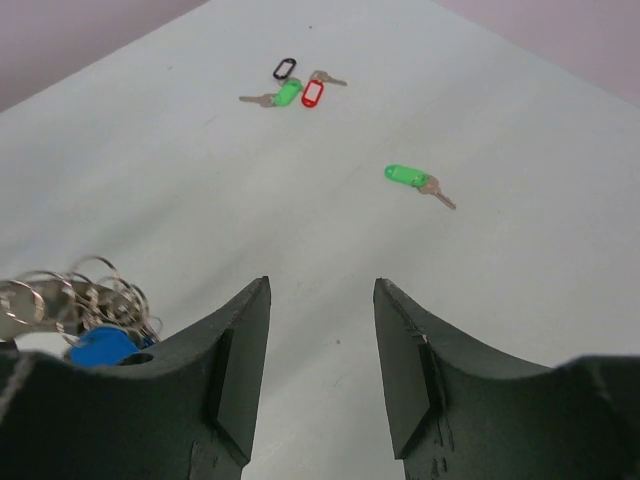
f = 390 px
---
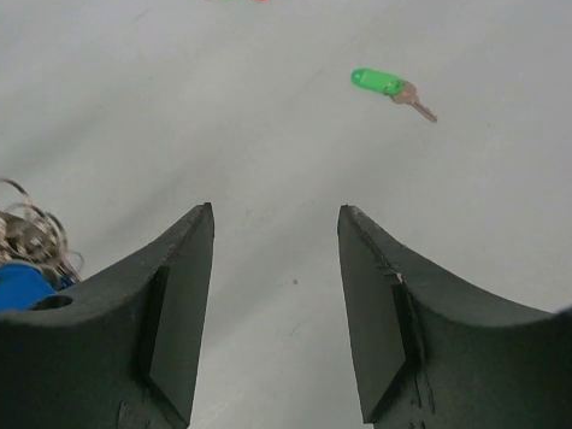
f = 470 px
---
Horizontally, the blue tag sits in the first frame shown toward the left.
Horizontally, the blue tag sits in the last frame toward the left.
